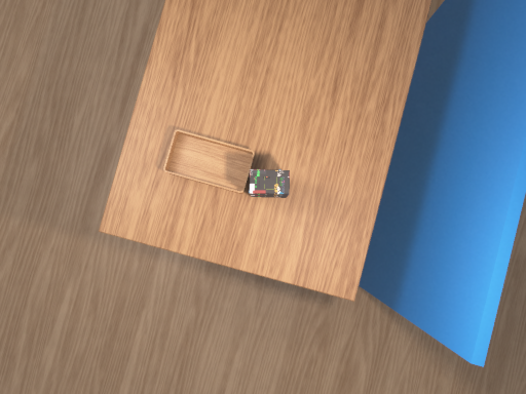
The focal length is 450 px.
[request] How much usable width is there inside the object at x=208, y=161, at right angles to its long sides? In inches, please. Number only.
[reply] 3.5
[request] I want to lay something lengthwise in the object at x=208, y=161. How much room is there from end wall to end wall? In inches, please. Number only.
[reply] 6.7
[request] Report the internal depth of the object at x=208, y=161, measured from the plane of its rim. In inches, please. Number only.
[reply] 1.2
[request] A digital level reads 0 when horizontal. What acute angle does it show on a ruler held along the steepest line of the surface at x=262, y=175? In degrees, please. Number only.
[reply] 0
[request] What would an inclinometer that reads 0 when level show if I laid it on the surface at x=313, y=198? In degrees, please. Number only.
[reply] 0
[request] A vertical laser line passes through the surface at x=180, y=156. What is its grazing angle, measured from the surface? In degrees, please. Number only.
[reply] 90
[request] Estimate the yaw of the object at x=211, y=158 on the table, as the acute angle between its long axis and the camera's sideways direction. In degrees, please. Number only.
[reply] 16
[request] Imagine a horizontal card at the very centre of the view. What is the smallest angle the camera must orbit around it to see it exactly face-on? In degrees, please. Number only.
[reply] 3
